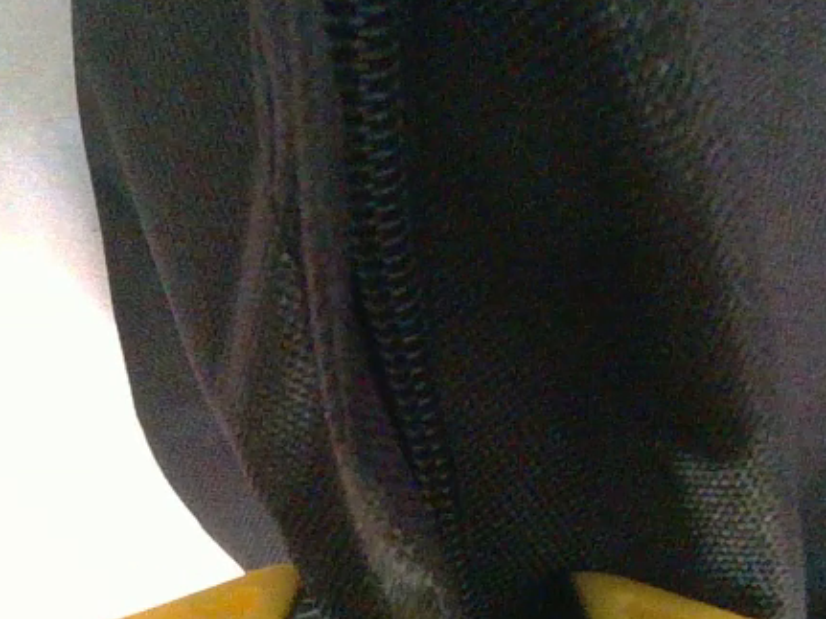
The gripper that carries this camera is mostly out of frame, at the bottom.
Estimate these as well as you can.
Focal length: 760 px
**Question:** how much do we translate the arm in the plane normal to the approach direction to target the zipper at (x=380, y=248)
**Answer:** Relative to where the gripper currently aims, the zipper at (x=380, y=248) lies 0.5 cm left and 4.9 cm up.

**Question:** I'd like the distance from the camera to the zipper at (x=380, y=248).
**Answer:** Looking through the camera, the zipper at (x=380, y=248) is about 6.6 cm away.

